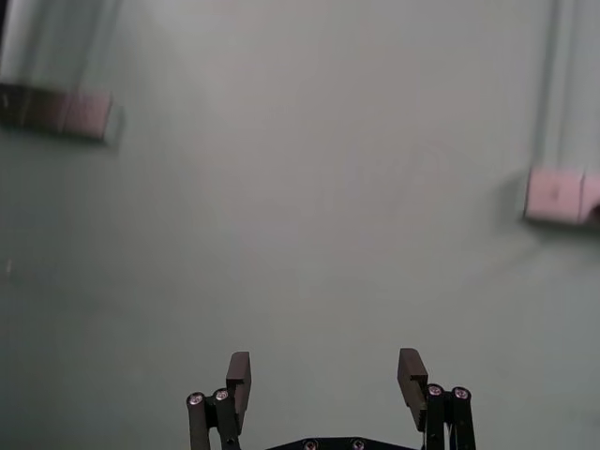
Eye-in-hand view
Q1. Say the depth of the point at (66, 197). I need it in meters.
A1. 0.755 m

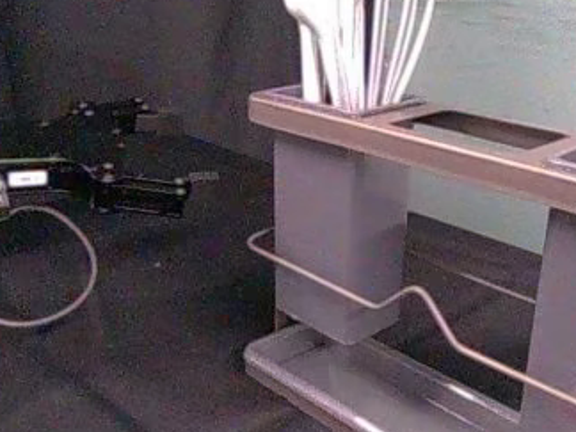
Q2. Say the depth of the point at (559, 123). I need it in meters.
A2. 0.835 m

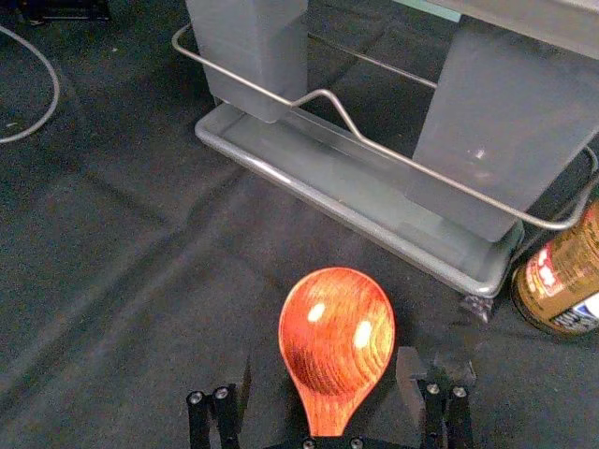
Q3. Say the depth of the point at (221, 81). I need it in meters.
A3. 0.243 m

